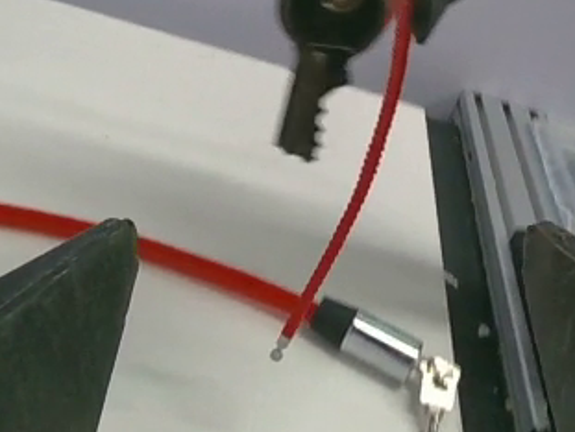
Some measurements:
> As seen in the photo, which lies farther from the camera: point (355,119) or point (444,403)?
point (355,119)
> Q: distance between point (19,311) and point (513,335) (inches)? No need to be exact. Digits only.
16
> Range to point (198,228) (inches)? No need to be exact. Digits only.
18
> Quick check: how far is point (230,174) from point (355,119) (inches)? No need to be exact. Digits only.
6
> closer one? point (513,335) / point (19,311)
point (19,311)
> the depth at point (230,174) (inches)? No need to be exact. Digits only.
20
